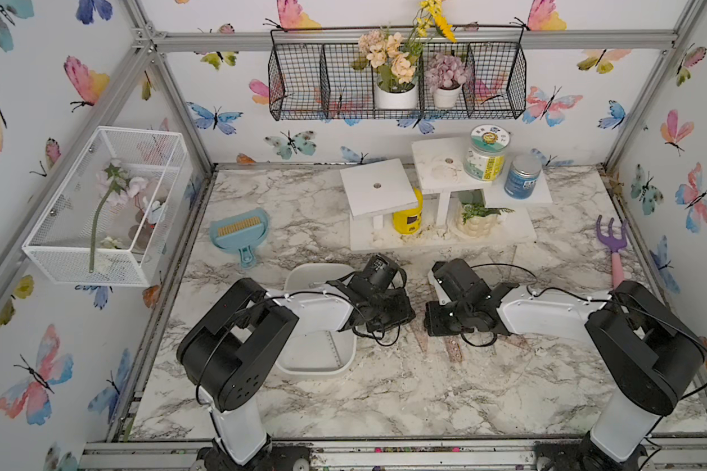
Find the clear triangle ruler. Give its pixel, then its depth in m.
(504, 261), 1.041 m
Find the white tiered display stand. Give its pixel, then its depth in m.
(435, 204), 1.030 m
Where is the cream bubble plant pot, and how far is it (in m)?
(477, 221), 1.002 m
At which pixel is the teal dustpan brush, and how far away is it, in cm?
(240, 232), 107.3 cm
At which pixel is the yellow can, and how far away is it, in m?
(407, 222), 1.021 m
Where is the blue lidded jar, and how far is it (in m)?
(524, 170), 0.894 m
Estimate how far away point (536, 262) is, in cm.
104.0
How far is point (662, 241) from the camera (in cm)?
105.3
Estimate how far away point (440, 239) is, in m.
1.06
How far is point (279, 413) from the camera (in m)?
0.82
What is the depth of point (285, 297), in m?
0.55
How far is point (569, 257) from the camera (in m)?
1.04
